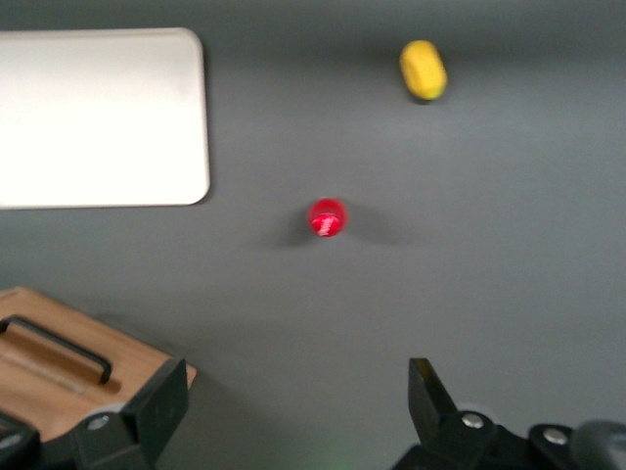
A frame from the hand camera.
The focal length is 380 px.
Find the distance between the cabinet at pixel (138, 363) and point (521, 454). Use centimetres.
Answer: Approx. 63.5 cm.
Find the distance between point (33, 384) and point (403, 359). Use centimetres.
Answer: Approx. 54.1 cm.
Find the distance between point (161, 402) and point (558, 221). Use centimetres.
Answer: Approx. 67.5 cm.
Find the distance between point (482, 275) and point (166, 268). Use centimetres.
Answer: Approx. 53.4 cm.
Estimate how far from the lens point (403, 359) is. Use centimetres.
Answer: Approx. 65.4 cm.
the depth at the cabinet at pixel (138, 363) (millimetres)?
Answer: Approx. 605 mm.
